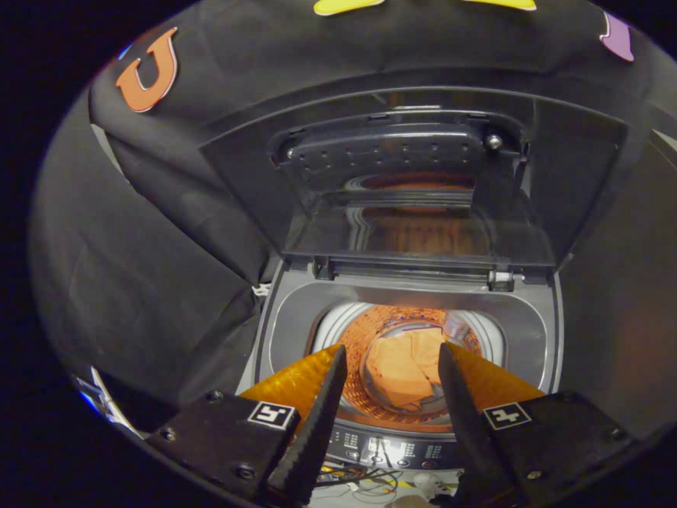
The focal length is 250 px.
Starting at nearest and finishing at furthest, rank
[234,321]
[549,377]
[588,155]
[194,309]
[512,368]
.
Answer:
[588,155]
[549,377]
[512,368]
[194,309]
[234,321]

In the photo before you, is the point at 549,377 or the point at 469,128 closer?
the point at 469,128

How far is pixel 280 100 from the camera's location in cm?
40.8

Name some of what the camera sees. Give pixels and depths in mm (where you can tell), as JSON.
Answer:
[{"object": "perforated inner wall", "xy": [361, 339]}, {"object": "clothes", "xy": [403, 370]}, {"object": "washing machine lid", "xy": [422, 200], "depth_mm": 186}, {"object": "grey top deck", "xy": [288, 331], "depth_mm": 340}]

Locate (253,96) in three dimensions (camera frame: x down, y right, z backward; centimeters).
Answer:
(-37.2, -21.1, -39.8)

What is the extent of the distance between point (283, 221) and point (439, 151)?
184 millimetres

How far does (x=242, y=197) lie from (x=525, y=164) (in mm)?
265

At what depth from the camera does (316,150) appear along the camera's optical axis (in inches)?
6.56

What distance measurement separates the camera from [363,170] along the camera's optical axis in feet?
0.57

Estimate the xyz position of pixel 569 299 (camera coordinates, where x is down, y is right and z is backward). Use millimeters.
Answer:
(58, 233, -168)

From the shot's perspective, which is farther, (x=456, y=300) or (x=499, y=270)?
(x=456, y=300)

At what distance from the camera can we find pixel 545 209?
143mm

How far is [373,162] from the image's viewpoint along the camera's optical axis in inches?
6.45

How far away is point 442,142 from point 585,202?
5.32 inches

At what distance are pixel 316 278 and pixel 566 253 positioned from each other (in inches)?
11.98

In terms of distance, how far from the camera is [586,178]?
10.2 cm

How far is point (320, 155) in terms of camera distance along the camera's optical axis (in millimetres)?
171

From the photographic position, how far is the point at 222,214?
84.4 centimetres
